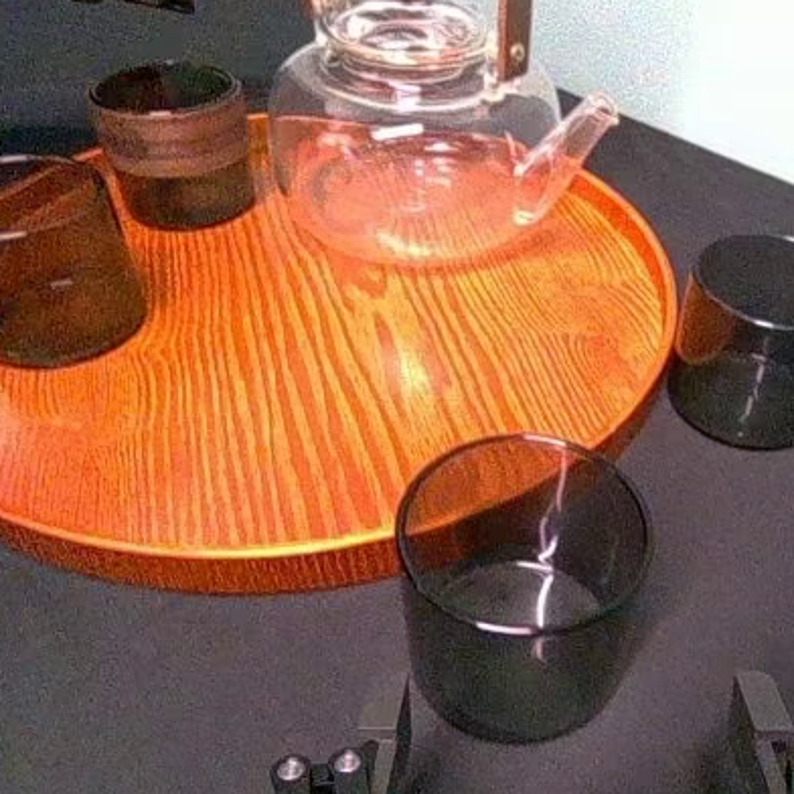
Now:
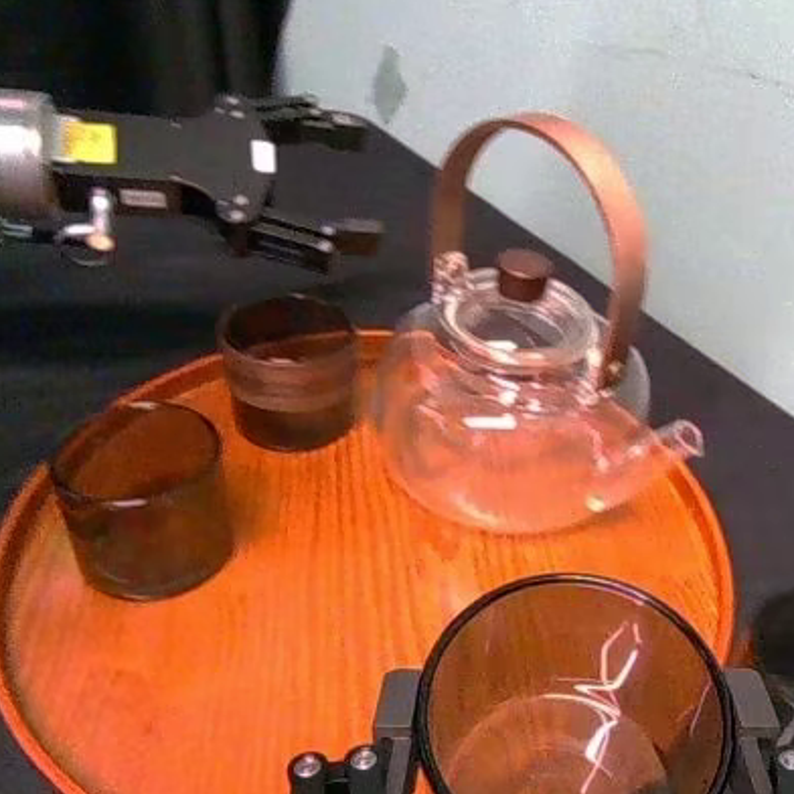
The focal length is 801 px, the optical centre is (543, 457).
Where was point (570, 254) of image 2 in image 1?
hidden
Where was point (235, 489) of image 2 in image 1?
[139, 266]
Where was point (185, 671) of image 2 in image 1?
[115, 418]
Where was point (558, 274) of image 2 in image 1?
hidden
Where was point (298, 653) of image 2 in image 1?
[234, 389]
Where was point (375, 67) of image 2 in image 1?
out of view
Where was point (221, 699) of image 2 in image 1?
[159, 435]
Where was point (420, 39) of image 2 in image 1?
out of view
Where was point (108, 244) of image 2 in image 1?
out of view
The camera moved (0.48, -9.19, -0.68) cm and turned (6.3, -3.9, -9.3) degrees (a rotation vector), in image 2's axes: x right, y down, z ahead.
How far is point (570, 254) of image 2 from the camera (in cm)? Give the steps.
In image 1: hidden, so can't triangulate
Depth by eye: about 68.0 cm
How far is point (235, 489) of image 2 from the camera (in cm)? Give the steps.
In image 1: (139, 266)
Lens distortion: small
With the camera's turn undone = (139, 266) rotated by (-6.3, 3.9, 9.3) degrees = (240, 306)
Disparity in y = 306 - 489 = -183 px
Pixels from centre = 306 - 457 = -151 px
Depth = (focal length * move down - pixels from centre * move ahead) / disparity = (801 * (-9.19) - (-151) * (-0.68)) / (-183) = (-7361.19 - 102.68) / (-183) = -7463.87 / (-183) = 40.8 cm
